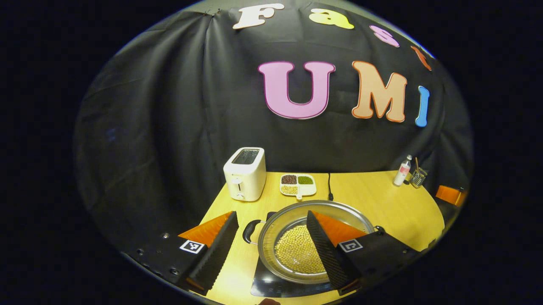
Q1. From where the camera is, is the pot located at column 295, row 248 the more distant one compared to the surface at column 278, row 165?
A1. no

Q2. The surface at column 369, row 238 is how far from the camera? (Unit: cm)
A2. 6

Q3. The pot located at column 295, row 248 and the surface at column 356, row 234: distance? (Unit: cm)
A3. 22

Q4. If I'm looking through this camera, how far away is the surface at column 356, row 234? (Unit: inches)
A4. 3

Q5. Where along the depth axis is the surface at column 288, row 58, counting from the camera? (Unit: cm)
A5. 39

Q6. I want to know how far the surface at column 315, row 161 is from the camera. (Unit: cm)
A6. 59

